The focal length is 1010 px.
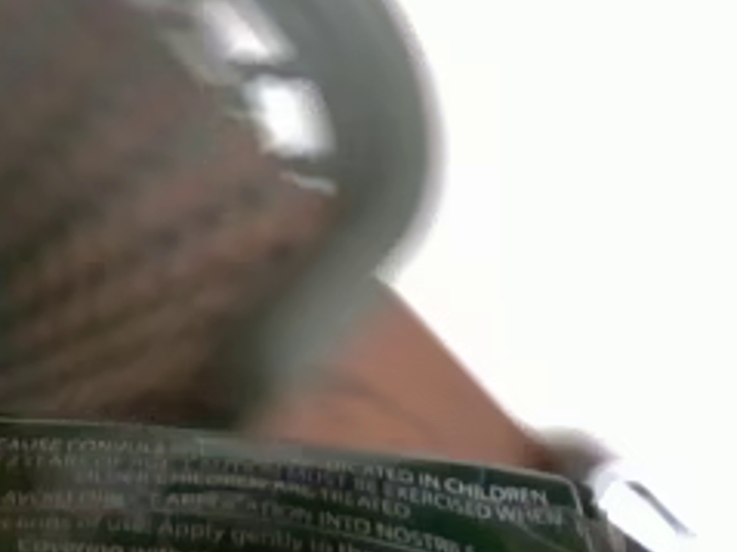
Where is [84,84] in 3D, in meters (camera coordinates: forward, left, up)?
(0.397, 0.117, 0.079)

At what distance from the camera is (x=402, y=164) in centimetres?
32.9

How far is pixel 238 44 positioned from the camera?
1.137 feet

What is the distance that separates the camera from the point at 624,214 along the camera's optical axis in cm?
57.7

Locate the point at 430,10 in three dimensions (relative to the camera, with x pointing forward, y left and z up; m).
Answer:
(0.540, -0.031, 0.142)

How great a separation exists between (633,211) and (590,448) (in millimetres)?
206

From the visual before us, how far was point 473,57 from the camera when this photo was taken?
1.800 ft

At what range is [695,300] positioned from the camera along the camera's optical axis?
59.7 centimetres

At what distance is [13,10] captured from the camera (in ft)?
1.29

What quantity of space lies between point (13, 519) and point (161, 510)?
1.1cm

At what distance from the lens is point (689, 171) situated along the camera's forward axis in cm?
54.5

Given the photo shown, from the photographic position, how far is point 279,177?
0.35 metres

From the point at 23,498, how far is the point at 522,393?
2.112 feet

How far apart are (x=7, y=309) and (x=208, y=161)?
0.15 metres

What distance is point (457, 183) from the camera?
0.61 metres

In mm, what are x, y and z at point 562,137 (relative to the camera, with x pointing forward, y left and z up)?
(559, -101, 75)
